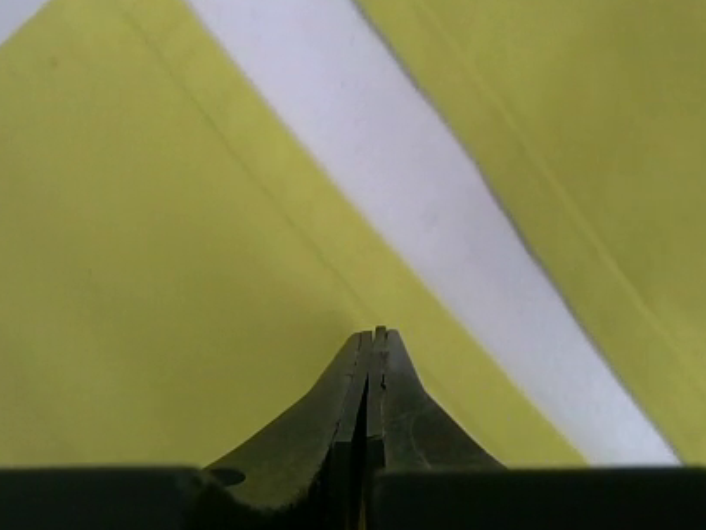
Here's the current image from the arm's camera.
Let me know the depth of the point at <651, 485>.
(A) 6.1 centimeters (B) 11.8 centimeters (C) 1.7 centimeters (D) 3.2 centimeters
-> D
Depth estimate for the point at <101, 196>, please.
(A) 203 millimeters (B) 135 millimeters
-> A
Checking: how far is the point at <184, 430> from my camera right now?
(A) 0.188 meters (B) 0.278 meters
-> A
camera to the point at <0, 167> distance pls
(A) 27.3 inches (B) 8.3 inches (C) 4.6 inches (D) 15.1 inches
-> B
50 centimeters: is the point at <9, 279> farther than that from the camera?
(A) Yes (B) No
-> B
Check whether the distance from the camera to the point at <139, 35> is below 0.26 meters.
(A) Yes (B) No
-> A
